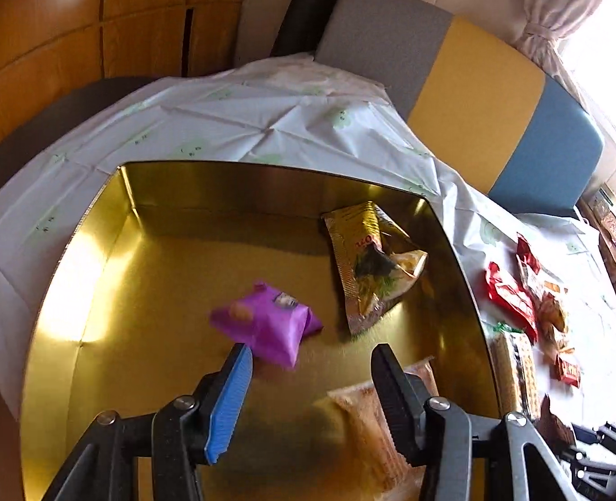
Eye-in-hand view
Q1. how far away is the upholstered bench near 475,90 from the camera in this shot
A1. Approximately 66.9 centimeters

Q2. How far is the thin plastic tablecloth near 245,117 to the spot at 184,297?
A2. Approximately 28.3 centimeters

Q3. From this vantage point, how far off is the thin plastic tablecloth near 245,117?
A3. Approximately 35.8 centimeters

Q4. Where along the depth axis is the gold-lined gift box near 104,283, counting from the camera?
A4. Approximately 17.3 centimeters

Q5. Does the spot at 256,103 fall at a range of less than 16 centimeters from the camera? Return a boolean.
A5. False

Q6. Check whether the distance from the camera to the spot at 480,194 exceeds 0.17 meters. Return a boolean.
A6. True

